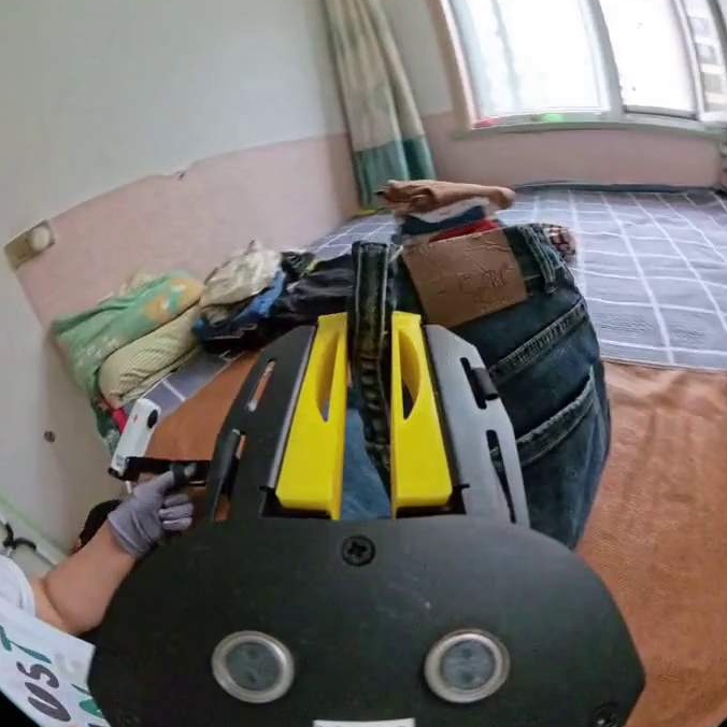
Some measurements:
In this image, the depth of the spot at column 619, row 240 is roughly 1.17 m.
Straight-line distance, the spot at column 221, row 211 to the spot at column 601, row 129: 3.11 m.
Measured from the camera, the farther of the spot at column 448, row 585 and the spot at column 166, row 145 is the spot at column 166, row 145.
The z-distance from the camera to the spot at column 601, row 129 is 1.52 m.
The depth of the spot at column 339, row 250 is 2.05 m.
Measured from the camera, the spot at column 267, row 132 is 1.83 m away.
